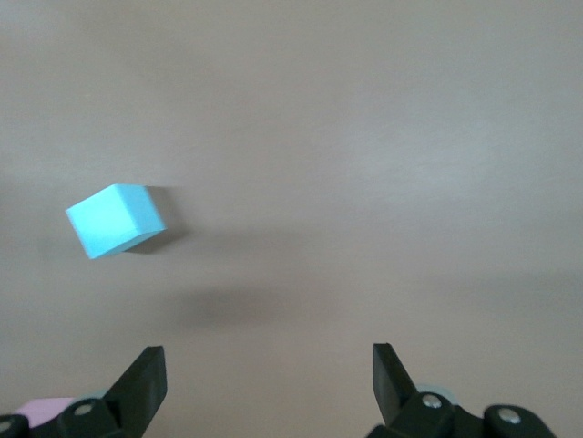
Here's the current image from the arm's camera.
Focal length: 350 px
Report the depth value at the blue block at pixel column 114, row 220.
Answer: 36.0 cm.
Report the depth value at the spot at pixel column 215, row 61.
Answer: 40.1 cm.
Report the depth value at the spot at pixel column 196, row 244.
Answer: 41.6 cm.
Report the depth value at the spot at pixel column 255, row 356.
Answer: 41.9 cm.
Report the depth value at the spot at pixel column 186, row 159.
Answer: 41.0 cm.
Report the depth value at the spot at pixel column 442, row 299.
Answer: 39.8 cm.
